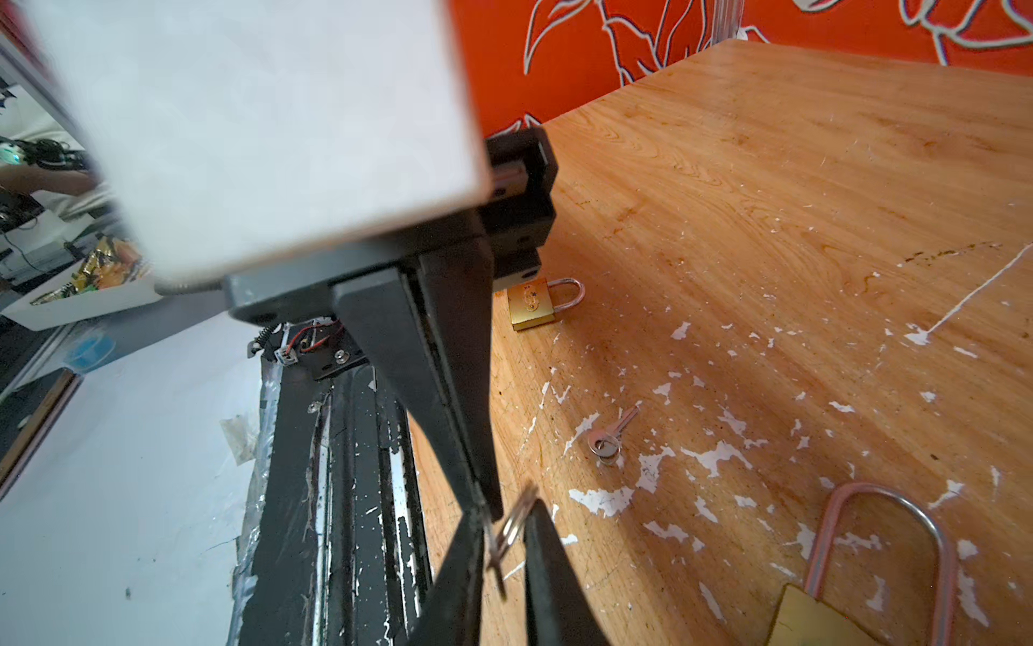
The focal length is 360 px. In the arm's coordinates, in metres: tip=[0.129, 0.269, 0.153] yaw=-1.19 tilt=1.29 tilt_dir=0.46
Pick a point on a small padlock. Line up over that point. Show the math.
Small padlock: at (532, 310)
Spot straight below the gripper: (574, 618)
Error right in the image ≈ -0.003 m
Error up in the image ≈ 0.204 m
Image right, in the arm's axes = (cos(yaw), sin(yaw)) = (cos(-1.19), sin(-1.19)) = (0.372, -0.928)
Image up, in the arm's axes = (-sin(yaw), cos(yaw)) = (0.928, 0.372)
Move = error right × image right + error up × image up = -0.003 × (0.372, -0.928) + 0.204 × (0.928, 0.372) = (0.188, 0.079) m
Target = tip + move = (0.129, 0.269) + (0.188, 0.079) = (0.317, 0.348) m
Distance to move = √(0.188² + 0.079²) = 0.204 m
Lined up to begin with (within 0.02 m)? 0.204 ≥ 0.02, so no
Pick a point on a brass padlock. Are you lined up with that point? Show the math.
Brass padlock: at (808, 624)
Spot straight below the gripper: (574, 618)
Error right in the image ≈ 0.103 m
Error up in the image ≈ -0.009 m
Image right, in the arm's axes = (cos(yaw), sin(yaw)) = (cos(-1.19), sin(-1.19)) = (0.372, -0.928)
Image up, in the arm's axes = (-sin(yaw), cos(yaw)) = (0.928, 0.372)
Move = error right × image right + error up × image up = 0.103 × (0.372, -0.928) + (-0.009) × (0.928, 0.372) = (0.030, -0.099) m
Target = tip + move = (0.129, 0.269) + (0.030, -0.099) = (0.159, 0.170) m
Distance to move = √(0.030² + (-0.099)²) = 0.103 m
Lined up (within 0.02 m)? 0.103 ≥ 0.02, so no
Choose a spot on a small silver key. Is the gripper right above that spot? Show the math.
Small silver key: at (604, 440)
Spot straight below the gripper: (574, 618)
Error right in the image ≈ 0.035 m
Error up in the image ≈ 0.087 m
Image right, in the arm's axes = (cos(yaw), sin(yaw)) = (cos(-1.19), sin(-1.19)) = (0.372, -0.928)
Image up, in the arm's axes = (-sin(yaw), cos(yaw)) = (0.928, 0.372)
Move = error right × image right + error up × image up = 0.035 × (0.372, -0.928) + 0.087 × (0.928, 0.372) = (0.094, 0.000) m
Target = tip + move = (0.129, 0.269) + (0.094, 0.000) = (0.223, 0.269) m
Distance to move = √(0.094² + 0.000²) = 0.094 m
Lined up (within 0.02 m)? 0.094 ≥ 0.02, so no
